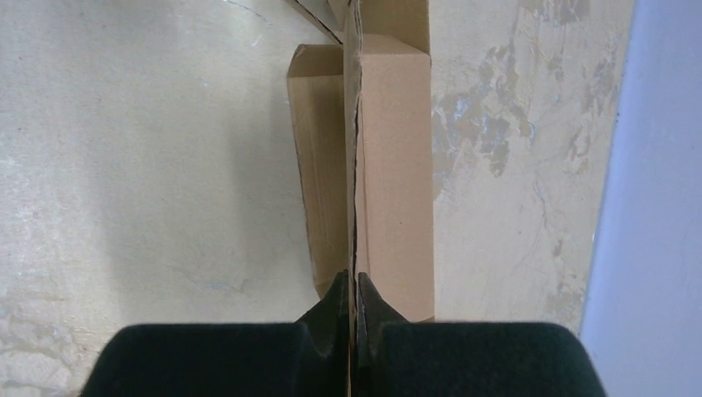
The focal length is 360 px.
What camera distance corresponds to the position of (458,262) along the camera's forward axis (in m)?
0.380

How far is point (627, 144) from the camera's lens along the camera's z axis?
0.453m

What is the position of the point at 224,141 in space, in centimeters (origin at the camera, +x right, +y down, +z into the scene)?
(-9.6, -4.5, 25.9)

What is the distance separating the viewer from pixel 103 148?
0.754ft

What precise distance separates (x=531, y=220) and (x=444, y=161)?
0.488ft

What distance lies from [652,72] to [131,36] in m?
0.540

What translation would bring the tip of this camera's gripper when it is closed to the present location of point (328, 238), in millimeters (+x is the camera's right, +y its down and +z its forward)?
(-23, 3, 154)

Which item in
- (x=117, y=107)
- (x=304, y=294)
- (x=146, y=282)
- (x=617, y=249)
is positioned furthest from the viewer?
(x=617, y=249)

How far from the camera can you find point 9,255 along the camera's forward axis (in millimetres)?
222

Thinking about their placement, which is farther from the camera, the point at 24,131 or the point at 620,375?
the point at 620,375

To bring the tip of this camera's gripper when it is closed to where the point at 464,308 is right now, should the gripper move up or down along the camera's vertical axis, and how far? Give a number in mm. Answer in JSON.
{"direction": "down", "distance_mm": 91}

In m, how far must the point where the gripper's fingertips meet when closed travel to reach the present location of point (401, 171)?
0.084

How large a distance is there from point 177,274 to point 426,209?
18.8 centimetres

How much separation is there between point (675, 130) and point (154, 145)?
1.774 feet

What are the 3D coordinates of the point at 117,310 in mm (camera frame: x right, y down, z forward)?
(-172, 77, 254)

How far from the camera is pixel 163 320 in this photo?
0.882 feet

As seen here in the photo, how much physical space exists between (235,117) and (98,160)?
0.091 metres

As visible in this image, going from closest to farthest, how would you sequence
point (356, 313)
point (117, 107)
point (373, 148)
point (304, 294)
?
1. point (356, 313)
2. point (373, 148)
3. point (117, 107)
4. point (304, 294)

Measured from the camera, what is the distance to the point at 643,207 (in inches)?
17.85

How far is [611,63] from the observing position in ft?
1.352

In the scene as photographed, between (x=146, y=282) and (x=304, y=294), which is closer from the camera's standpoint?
(x=146, y=282)

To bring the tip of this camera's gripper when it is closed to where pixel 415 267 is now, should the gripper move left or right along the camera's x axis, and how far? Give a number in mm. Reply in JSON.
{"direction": "right", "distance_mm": 39}

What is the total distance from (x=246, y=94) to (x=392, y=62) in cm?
11.7

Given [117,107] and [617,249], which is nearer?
[117,107]

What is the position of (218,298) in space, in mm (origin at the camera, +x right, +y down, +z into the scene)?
(-110, 75, 283)

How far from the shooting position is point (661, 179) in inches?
17.01

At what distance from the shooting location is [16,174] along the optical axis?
0.214 metres
